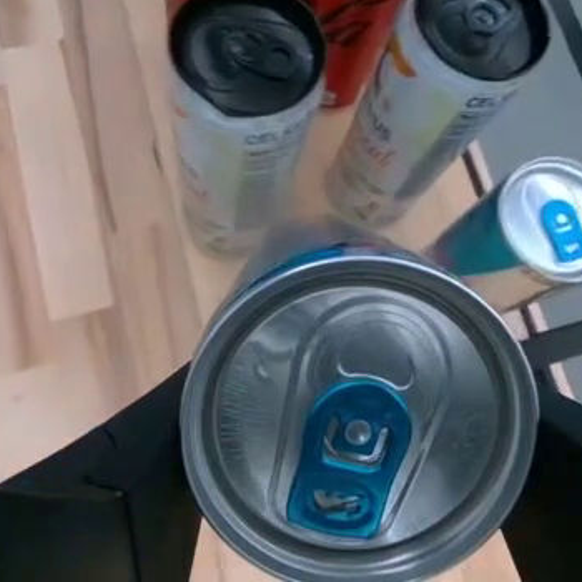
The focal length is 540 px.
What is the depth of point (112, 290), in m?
0.35
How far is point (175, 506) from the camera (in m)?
0.08
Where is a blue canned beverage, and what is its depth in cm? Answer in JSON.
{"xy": [536, 241], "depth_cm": 20.4}
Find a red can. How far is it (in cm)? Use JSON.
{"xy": [369, 14], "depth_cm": 26.7}
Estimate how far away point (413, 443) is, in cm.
7.7
